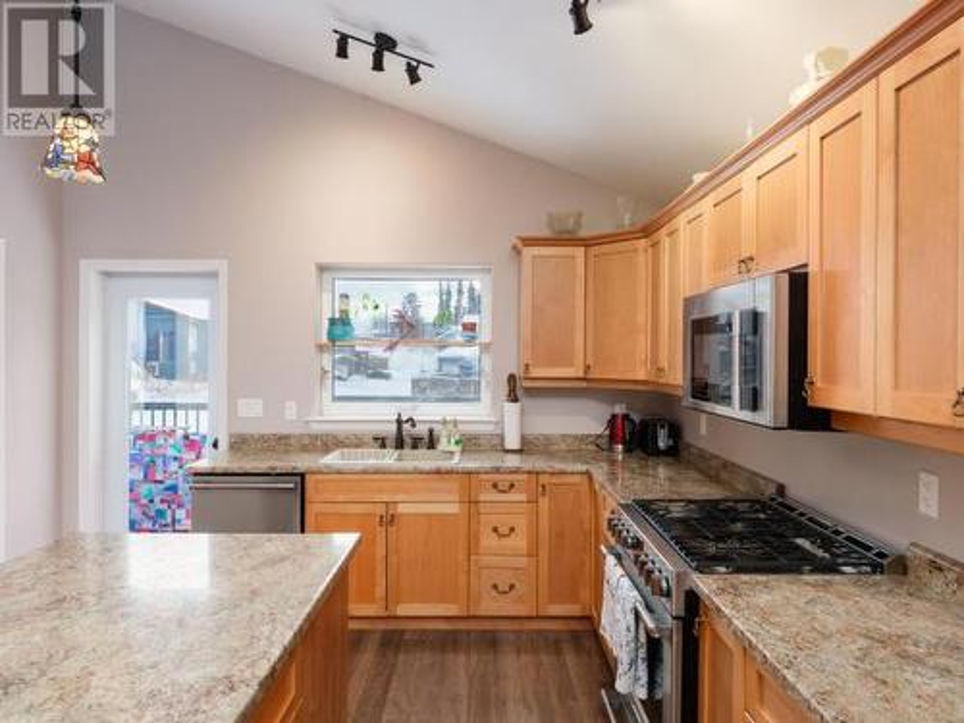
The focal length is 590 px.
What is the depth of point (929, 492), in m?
1.634
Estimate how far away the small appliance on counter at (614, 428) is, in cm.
364.3
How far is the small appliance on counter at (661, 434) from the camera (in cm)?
349.8
